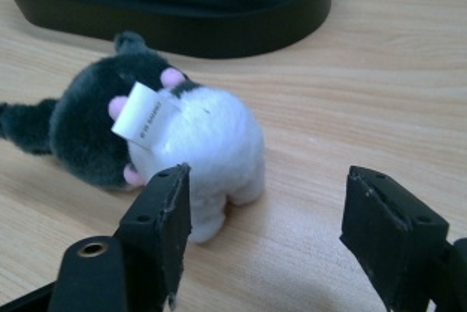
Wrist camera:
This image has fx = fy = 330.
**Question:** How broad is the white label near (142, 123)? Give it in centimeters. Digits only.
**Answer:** 1.4

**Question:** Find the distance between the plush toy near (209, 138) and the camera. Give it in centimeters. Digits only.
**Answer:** 11.0

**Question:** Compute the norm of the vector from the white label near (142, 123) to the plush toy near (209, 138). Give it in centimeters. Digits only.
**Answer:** 2.2

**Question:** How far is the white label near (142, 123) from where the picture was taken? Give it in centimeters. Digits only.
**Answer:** 10.5

